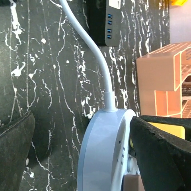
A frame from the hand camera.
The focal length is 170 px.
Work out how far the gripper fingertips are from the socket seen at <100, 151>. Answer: Approx. 0.035 m.
